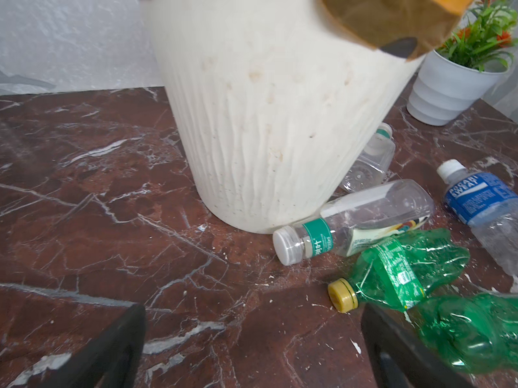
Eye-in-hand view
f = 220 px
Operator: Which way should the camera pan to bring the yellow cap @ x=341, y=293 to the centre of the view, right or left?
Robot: right
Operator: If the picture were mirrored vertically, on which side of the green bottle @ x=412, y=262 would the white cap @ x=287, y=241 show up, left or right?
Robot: left
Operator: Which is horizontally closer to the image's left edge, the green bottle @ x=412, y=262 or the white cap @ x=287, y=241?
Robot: the white cap
